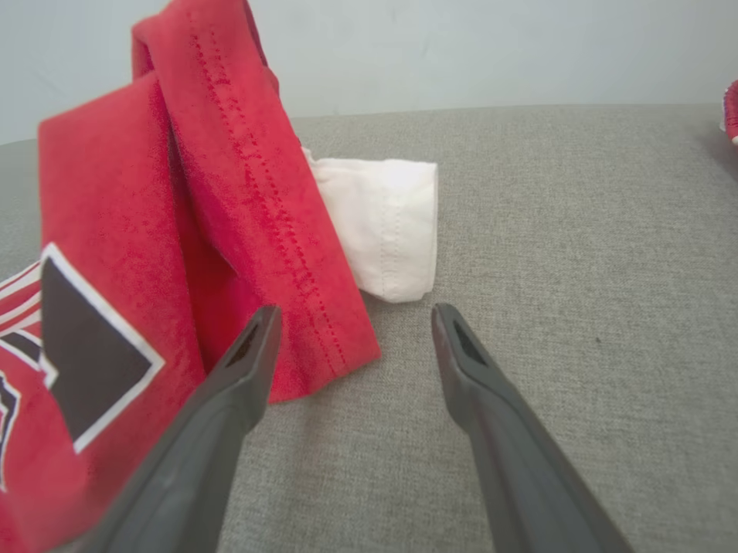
1. Estimate the camera's range to pixel (661,189). I need it in m. Just the number.
0.185
2. Of the two, pixel (132,517) and pixel (437,77), which is closest to the camera?
pixel (132,517)
3. please estimate depth for pixel (662,174)
I need it in m. Just the number.
0.193
